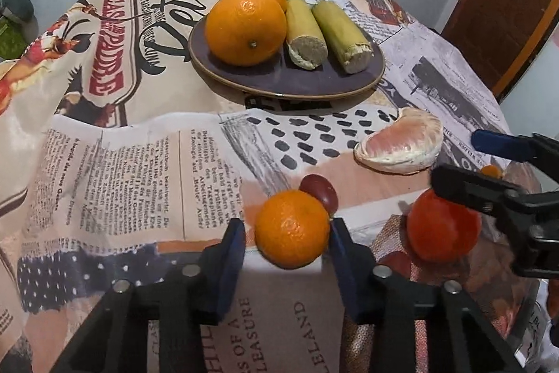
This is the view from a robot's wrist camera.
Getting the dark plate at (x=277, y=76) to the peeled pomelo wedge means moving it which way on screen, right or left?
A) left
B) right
B
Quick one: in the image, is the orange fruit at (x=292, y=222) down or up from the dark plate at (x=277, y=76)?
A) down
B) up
A
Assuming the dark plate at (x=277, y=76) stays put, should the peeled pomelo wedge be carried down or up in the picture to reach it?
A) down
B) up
B
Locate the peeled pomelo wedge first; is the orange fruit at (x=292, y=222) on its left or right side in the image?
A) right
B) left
B
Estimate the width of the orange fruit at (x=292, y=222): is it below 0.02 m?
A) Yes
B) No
B
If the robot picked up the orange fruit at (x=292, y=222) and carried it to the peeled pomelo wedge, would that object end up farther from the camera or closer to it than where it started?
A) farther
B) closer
A
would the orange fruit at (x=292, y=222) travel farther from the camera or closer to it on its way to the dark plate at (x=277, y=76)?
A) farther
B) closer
A
